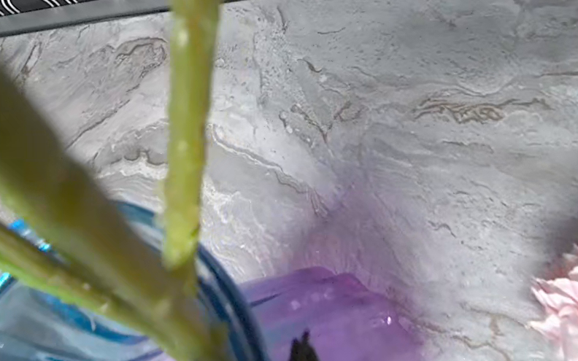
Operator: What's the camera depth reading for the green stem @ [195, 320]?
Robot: Roughly 9.5 cm from the viewpoint.
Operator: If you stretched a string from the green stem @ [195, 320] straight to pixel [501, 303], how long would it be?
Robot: 23.0 cm or so.
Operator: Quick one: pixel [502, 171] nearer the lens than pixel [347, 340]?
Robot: no
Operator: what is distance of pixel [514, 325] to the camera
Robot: Approximately 27.8 cm.
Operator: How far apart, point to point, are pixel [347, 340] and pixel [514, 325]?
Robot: Somewhere around 10.0 cm.
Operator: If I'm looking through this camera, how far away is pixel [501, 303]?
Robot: 28.2 cm from the camera.
